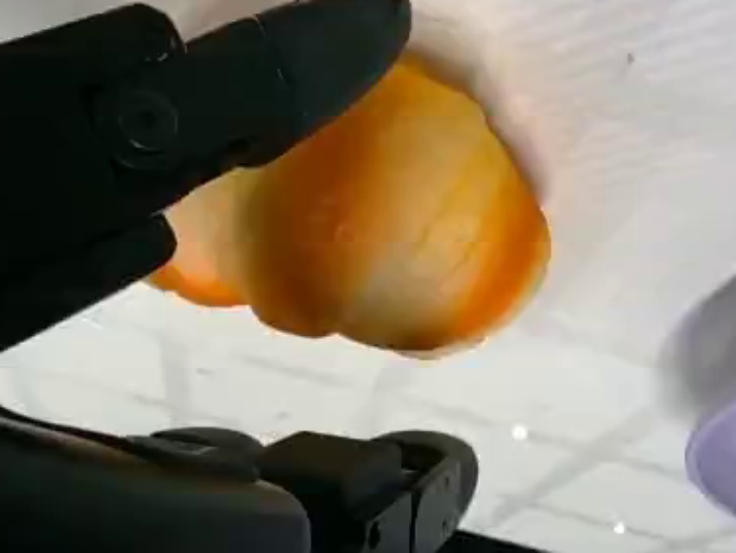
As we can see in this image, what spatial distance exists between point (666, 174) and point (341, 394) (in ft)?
0.590

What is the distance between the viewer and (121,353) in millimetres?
330

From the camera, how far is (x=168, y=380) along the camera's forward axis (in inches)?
13.58

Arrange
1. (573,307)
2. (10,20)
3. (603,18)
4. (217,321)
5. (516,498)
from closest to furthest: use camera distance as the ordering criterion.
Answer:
(603,18) < (10,20) < (573,307) < (217,321) < (516,498)

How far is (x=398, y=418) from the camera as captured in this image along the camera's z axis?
32.1 centimetres

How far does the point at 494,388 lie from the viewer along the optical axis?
27.5 centimetres

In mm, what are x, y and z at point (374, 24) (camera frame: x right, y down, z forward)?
(1, -32, 100)

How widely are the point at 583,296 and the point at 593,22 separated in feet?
0.302

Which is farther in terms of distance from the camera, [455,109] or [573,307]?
[573,307]

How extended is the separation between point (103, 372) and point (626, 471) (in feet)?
0.773

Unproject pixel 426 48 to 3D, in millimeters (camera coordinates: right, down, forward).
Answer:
(11, -43, 147)

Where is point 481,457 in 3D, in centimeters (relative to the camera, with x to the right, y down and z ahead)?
(5.0, 8.1, 34.3)

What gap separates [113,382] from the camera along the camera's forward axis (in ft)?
1.201

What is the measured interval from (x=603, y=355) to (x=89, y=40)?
0.195 metres

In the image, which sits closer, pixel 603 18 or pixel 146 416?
pixel 603 18

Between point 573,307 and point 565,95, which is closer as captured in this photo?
point 565,95

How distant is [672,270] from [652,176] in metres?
0.037

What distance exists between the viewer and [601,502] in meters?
0.361

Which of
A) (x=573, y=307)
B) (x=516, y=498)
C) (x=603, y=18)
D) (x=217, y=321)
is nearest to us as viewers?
(x=603, y=18)

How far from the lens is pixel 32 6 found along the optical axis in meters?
0.158

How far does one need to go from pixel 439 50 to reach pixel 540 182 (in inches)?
1.64

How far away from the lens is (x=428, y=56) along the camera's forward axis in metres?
0.149

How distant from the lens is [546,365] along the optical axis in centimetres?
25.1
